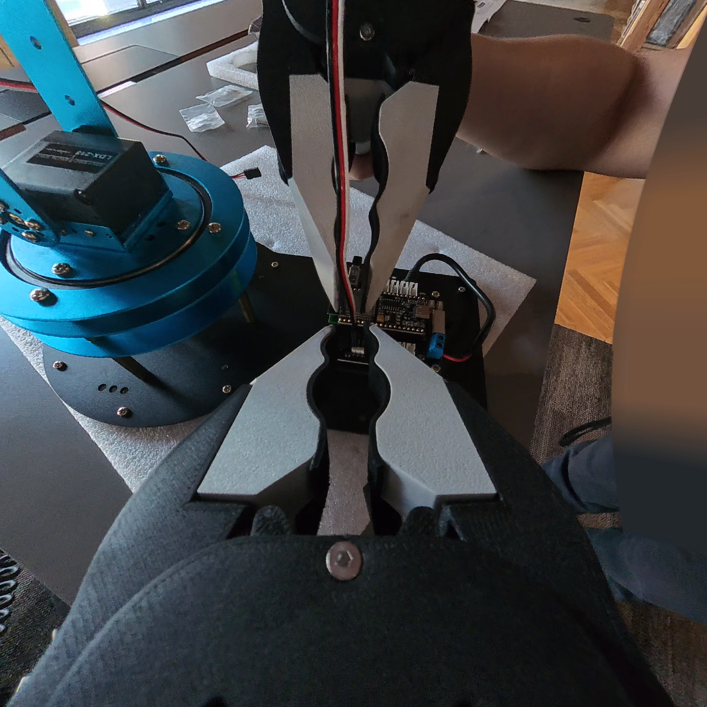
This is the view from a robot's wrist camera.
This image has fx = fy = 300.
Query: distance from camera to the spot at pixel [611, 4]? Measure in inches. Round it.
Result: Approx. 163 inches
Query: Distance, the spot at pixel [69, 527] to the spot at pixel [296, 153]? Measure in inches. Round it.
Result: Approx. 8 inches
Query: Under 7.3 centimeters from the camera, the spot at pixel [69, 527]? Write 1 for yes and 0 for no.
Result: 0
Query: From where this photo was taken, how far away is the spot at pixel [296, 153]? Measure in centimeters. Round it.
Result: Approx. 13 centimeters
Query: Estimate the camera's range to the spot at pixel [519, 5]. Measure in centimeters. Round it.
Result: Approx. 68 centimeters
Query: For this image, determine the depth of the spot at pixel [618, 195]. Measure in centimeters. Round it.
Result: Approx. 215 centimeters
